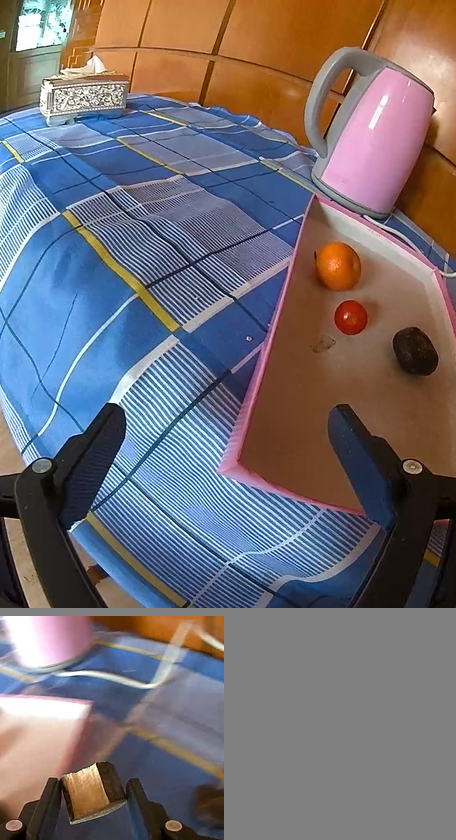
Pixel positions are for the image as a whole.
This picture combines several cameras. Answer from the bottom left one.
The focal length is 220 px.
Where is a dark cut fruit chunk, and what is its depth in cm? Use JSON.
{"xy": [94, 794], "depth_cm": 10.9}
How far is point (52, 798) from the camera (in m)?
0.10
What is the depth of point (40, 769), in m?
0.23
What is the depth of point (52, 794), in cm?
10.1
